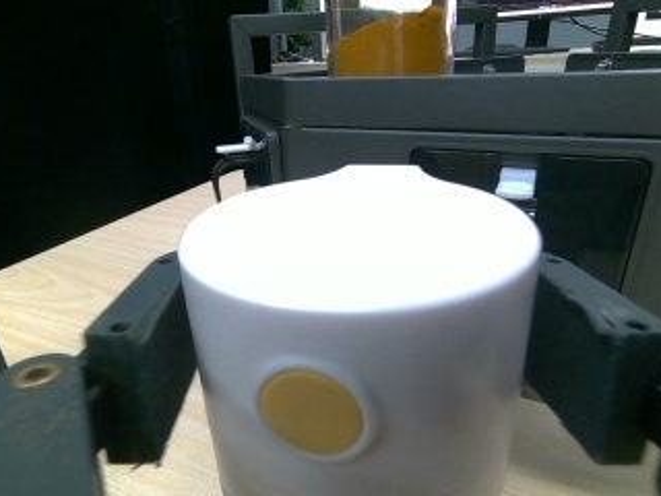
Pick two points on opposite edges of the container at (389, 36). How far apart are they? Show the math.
Real size ≈ 5.3 cm
Edge pixels: (327, 38), (453, 38)
Apparent size = 453 − 327 = 126 px
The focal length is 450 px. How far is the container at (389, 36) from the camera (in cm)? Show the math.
Distance = focal length × real size ÷ apparent size = 450 × 5.3 ÷ 126 = 18.9 cm
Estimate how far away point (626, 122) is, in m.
0.139
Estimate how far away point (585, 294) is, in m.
0.076
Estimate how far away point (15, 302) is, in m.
0.310
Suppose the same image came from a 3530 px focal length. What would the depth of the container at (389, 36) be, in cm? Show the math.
Distance = focal length × real size ÷ apparent size = 3530 × 5.3 ÷ 126 = 148.5 cm
